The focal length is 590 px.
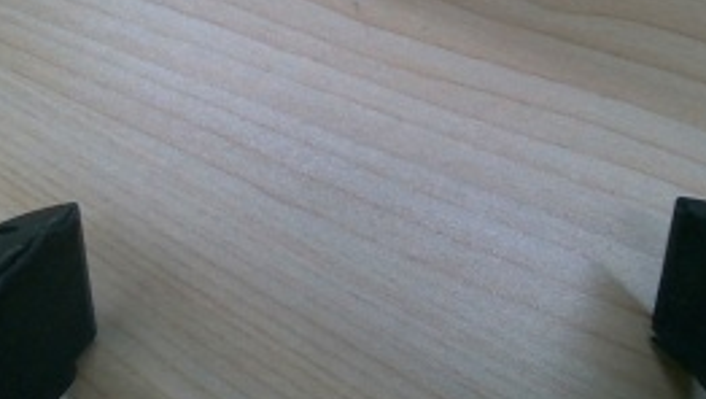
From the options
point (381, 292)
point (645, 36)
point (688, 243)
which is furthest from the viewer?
point (645, 36)

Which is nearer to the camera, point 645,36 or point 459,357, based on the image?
point 459,357

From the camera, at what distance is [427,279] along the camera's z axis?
0.338ft

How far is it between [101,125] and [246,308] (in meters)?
0.05

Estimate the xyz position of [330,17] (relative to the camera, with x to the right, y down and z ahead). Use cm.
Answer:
(-0.5, -4.0, 12.6)

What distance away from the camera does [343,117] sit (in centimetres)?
11.6

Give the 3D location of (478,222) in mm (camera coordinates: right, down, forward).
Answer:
(23, 4, 108)

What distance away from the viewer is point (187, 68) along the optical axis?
4.67 inches

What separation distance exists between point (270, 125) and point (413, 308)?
0.04 meters

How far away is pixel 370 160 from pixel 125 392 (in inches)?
2.30

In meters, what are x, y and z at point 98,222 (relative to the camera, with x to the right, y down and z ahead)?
(-0.046, 0.004, 0.104)

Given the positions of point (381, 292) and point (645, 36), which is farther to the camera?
point (645, 36)

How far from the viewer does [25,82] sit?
0.12 m

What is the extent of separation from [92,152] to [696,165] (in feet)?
0.38

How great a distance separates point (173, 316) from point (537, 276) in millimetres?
63

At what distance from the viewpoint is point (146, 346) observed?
9.5 centimetres

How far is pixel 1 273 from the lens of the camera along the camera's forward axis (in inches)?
2.52

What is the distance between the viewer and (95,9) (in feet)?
0.41

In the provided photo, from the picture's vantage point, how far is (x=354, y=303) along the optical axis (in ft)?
0.33

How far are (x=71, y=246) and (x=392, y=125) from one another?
63 millimetres

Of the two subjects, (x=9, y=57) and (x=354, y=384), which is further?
(x=9, y=57)

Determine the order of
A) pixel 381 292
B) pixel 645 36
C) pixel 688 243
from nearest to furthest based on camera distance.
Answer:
pixel 688 243 → pixel 381 292 → pixel 645 36

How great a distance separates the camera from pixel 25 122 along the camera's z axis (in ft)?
0.37
